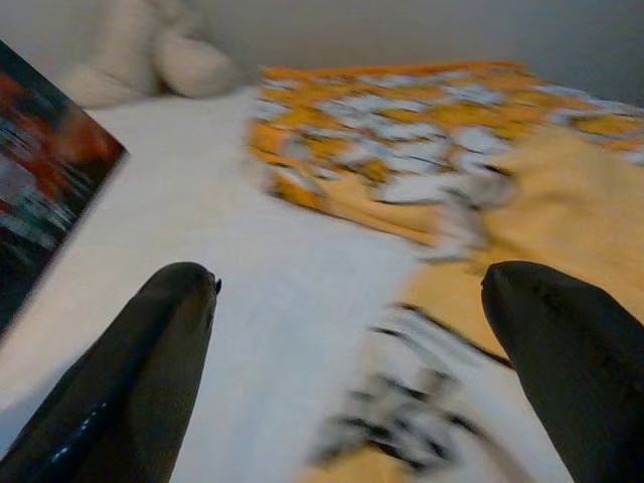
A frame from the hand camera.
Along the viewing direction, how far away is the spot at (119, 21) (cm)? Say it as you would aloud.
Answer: One hundred centimetres.
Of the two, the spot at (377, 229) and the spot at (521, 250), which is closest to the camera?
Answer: The spot at (521, 250).
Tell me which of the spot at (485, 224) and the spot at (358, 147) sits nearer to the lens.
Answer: The spot at (485, 224).
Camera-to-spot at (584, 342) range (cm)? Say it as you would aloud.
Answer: Seven centimetres.
